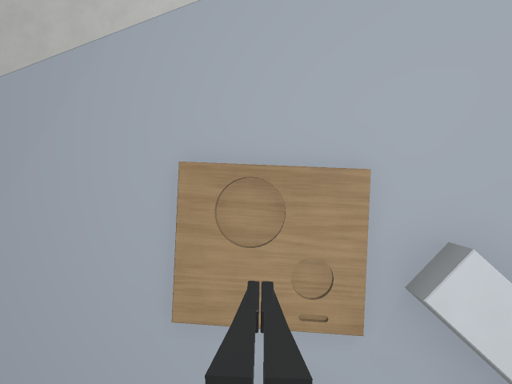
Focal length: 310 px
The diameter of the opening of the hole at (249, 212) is 5 centimetres.
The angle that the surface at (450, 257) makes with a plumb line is 0 deg.
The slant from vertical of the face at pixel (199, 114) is 90 deg.
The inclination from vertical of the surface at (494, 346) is 90 deg.
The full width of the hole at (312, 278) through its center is 3 centimetres.
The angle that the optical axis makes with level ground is 87 deg.
